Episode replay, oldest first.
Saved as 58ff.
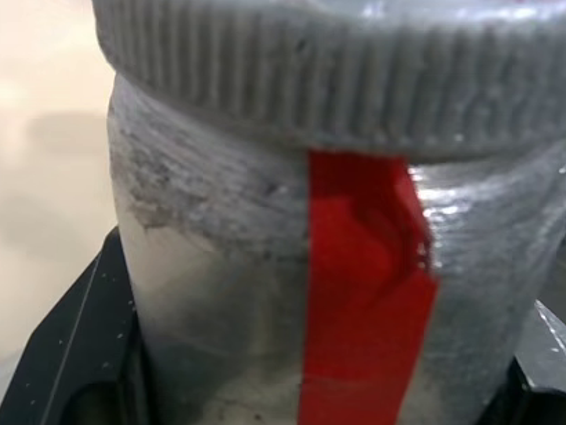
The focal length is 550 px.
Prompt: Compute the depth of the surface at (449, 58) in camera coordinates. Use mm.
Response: approx. 49mm

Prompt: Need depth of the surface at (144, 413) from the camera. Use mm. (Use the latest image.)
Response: approx. 65mm

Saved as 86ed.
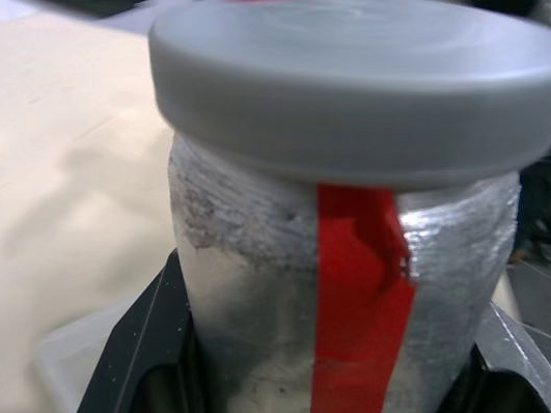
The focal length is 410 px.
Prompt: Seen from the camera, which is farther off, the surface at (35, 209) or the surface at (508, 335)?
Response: the surface at (35, 209)

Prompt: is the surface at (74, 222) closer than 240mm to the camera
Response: no

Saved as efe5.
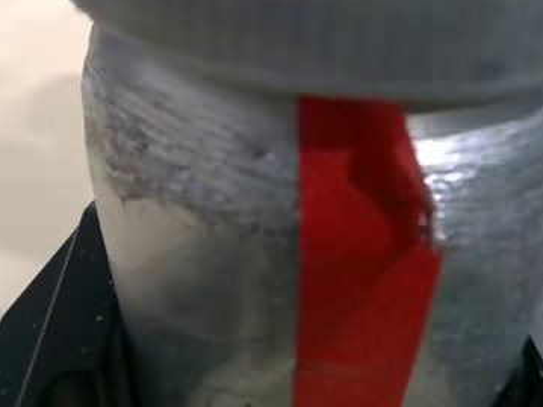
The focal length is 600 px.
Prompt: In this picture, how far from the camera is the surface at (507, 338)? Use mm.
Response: approx. 59mm

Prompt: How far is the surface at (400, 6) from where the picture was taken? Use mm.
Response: approx. 48mm

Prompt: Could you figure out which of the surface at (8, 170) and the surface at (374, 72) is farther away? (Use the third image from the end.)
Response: the surface at (8, 170)

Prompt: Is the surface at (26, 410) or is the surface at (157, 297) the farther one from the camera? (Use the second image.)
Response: the surface at (26, 410)

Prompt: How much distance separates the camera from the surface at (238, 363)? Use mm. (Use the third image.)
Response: approx. 58mm

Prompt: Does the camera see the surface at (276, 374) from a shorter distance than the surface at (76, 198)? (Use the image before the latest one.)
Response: yes

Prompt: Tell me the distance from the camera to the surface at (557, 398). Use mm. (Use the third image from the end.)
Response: approx. 61mm

